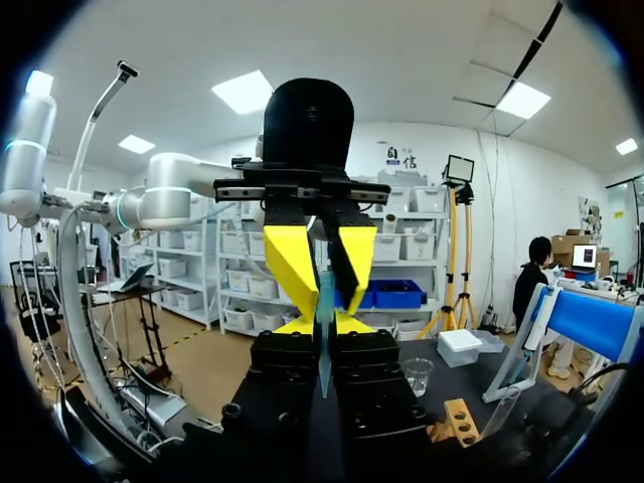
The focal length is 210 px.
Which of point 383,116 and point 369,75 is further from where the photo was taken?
point 383,116

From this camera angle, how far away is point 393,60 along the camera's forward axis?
1.31 m

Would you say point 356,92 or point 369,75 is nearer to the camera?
point 369,75

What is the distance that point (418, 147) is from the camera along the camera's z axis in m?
2.26

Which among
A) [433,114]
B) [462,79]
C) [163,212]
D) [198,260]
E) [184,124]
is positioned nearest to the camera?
[163,212]

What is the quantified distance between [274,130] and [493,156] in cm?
309.9

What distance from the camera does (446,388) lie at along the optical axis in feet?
1.15

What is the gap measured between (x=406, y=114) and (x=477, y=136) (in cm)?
107.9

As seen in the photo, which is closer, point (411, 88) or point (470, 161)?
point (470, 161)

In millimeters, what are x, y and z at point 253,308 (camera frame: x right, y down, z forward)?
(-823, 825, 2190)

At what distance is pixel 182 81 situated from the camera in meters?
1.34

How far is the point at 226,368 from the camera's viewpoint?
4.661 ft

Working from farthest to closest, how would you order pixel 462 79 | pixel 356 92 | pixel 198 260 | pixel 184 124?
pixel 198 260, pixel 184 124, pixel 356 92, pixel 462 79

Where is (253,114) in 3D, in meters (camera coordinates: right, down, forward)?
(-0.905, -1.493, 2.212)

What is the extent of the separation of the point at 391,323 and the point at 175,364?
2091mm

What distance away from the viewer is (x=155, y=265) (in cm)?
243.0

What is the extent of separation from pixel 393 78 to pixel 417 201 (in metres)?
1.22

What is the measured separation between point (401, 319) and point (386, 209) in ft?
3.81

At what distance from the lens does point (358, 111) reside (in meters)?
2.17

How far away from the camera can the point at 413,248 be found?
5.671ft

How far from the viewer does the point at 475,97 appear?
4.852 feet

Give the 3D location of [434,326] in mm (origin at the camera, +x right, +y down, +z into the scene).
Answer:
(1104, 937, 1827)

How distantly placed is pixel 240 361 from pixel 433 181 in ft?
9.13
